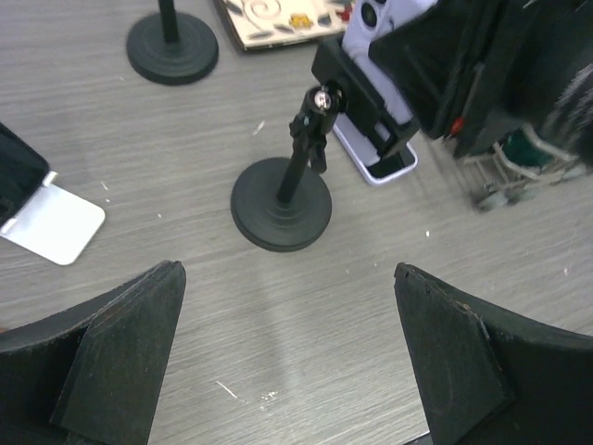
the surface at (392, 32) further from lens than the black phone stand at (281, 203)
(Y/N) N.
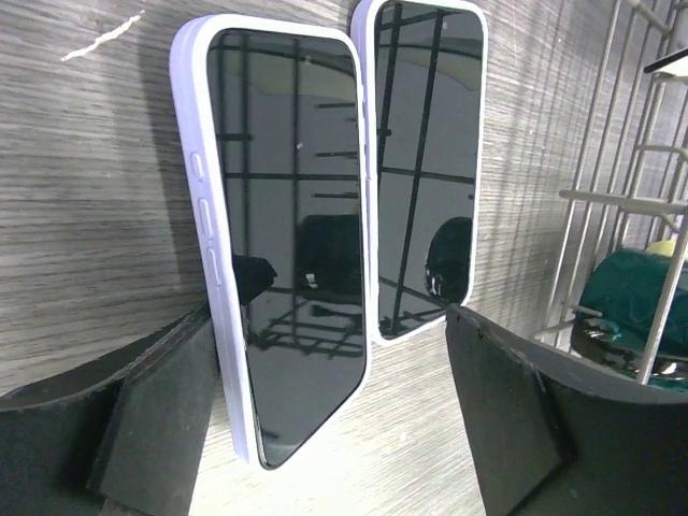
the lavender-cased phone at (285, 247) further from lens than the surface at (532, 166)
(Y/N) N.
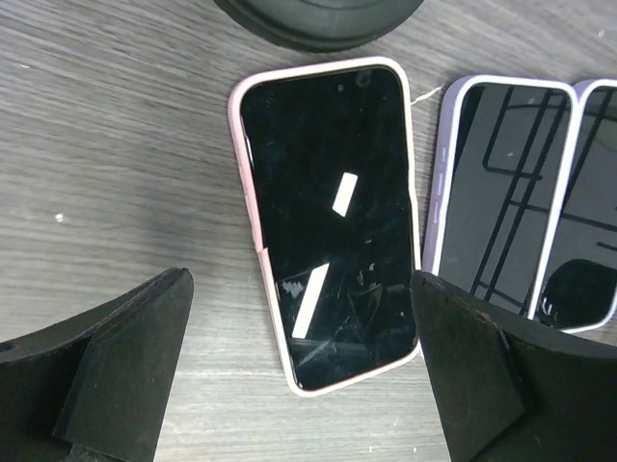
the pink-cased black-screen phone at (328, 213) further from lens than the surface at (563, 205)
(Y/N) N.
